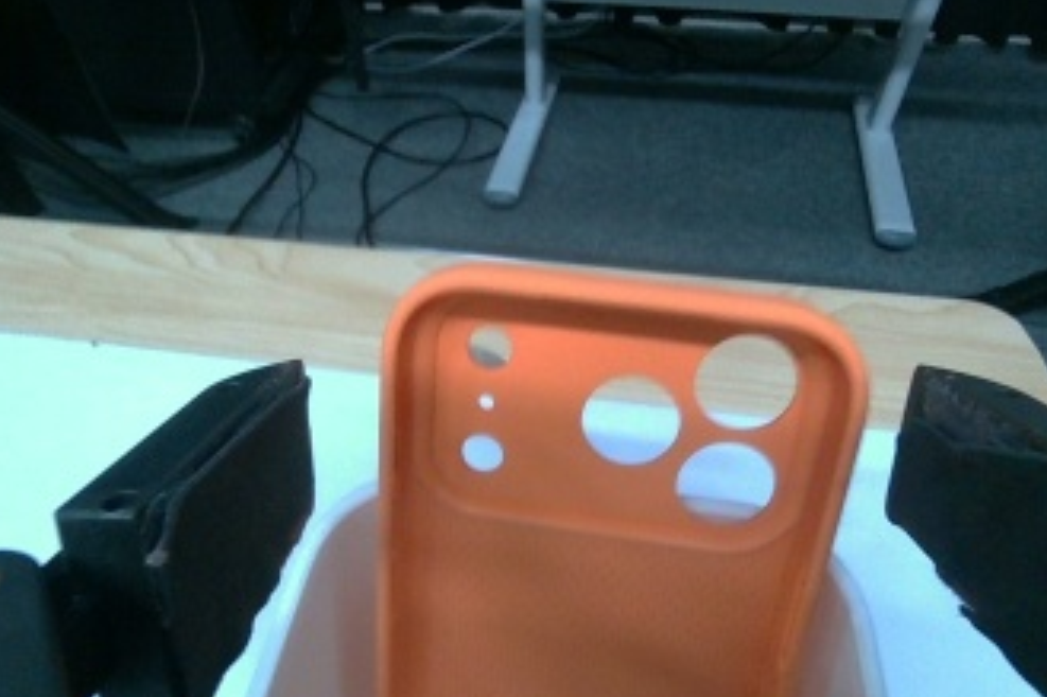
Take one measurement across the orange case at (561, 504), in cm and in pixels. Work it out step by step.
True size ~ 7.8 cm
Opposite edges: (380, 504), (841, 504)
Size in pixels = 841 - 380 = 461 px
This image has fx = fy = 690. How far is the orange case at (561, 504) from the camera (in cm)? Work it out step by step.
Distance from the camera = focal length * true size / size in pixels = 690 * 7.8 / 461 = 11.7 cm
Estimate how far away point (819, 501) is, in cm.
11.5
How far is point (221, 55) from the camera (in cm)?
134.8
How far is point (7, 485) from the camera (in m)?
0.24
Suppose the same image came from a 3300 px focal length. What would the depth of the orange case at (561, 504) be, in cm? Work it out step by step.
Distance from the camera = focal length * true size / size in pixels = 3300 * 7.8 / 461 = 55.8 cm
